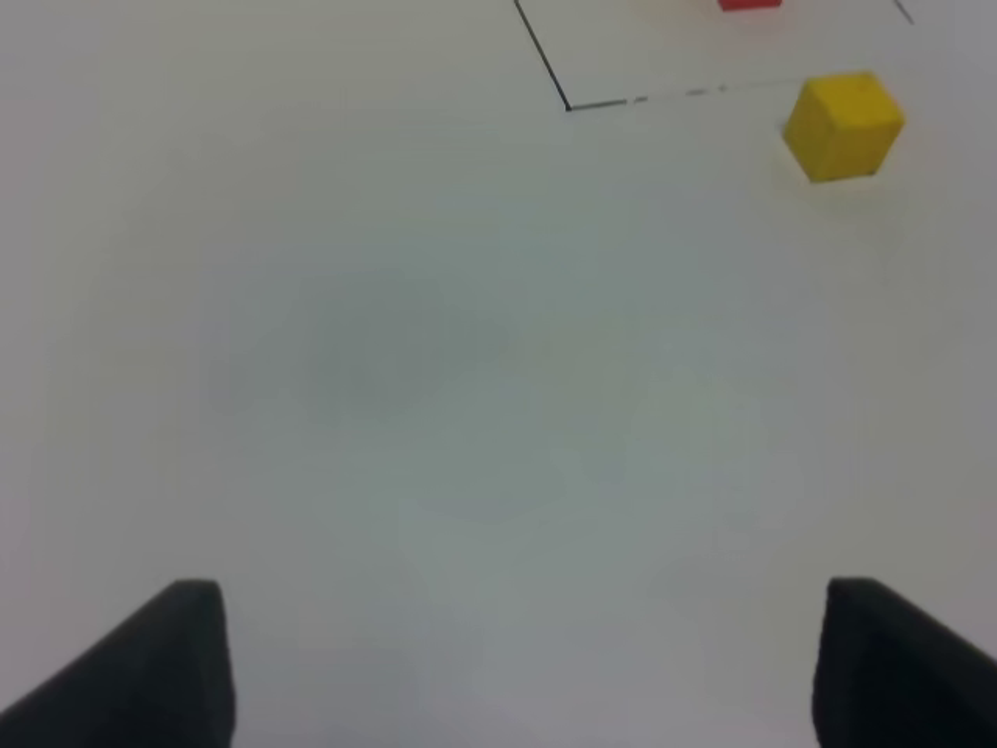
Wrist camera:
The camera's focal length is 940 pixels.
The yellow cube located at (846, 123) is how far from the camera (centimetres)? around 47 cm
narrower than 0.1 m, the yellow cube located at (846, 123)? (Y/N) Y
